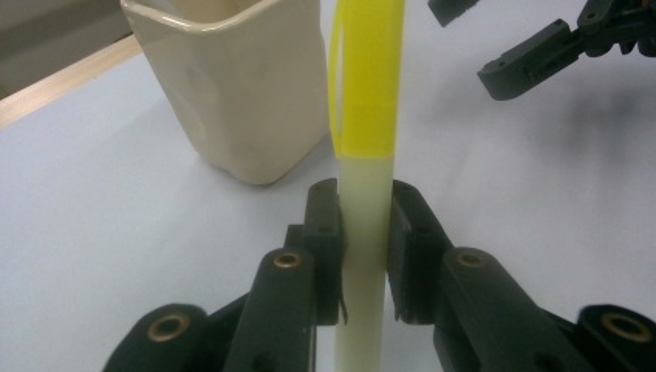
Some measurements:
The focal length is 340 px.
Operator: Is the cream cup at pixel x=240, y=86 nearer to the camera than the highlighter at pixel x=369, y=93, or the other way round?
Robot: highlighter
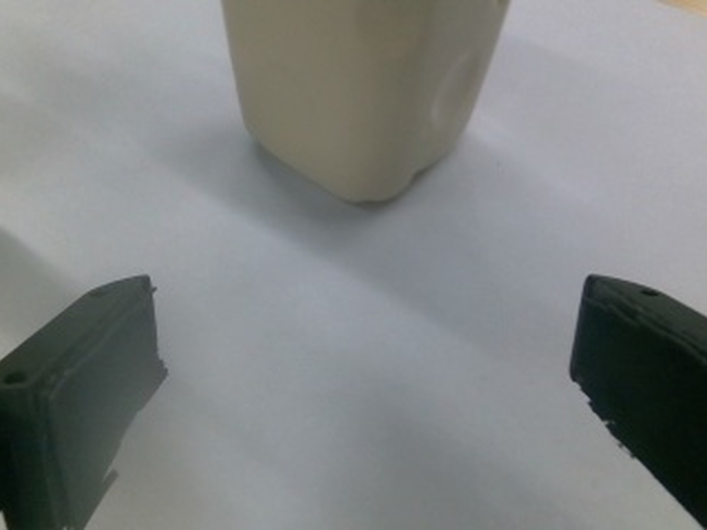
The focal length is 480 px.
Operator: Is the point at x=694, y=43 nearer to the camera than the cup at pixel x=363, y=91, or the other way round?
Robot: cup at pixel x=363, y=91
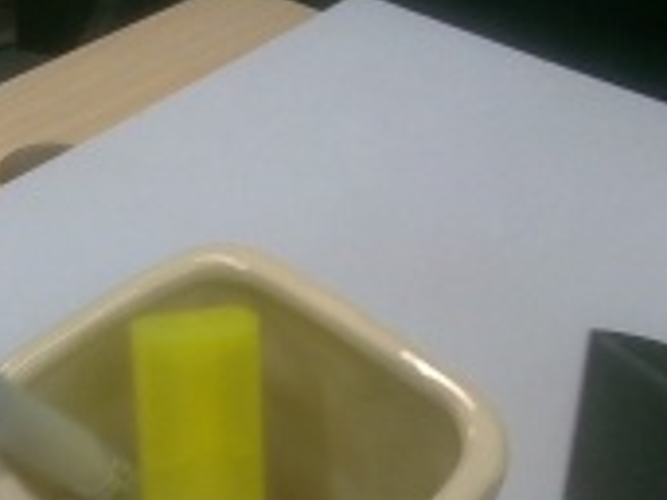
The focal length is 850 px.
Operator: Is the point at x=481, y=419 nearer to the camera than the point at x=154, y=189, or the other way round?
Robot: point at x=481, y=419
